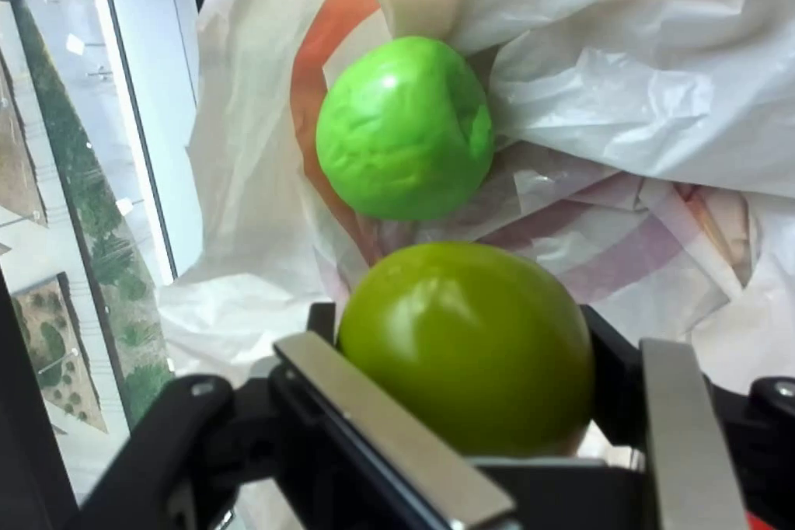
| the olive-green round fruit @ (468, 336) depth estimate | 12 centimetres |
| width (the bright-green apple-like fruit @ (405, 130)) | 7 centimetres |
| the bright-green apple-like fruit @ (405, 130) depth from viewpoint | 21 centimetres |
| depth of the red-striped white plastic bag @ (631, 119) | 23 centimetres |
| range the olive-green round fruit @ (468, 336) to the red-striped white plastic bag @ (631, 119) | 16 centimetres |
